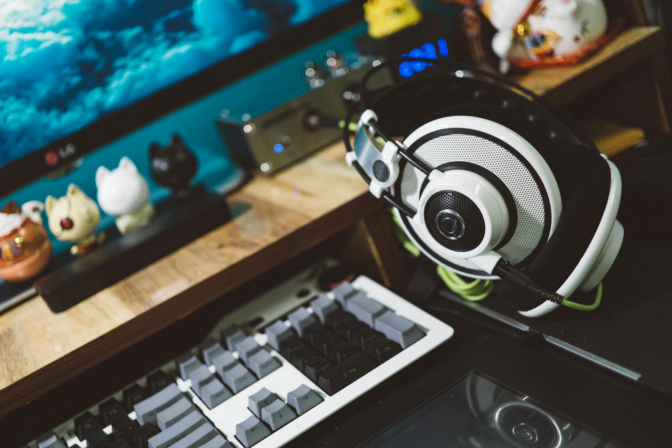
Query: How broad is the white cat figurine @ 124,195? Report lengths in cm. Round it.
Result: 5
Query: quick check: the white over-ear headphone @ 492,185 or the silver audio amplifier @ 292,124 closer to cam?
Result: white over-ear headphone
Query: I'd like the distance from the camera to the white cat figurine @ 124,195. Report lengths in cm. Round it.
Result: 68
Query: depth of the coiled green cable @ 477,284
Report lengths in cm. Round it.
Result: 63
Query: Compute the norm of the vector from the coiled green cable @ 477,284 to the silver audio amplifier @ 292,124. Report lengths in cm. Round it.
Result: 23
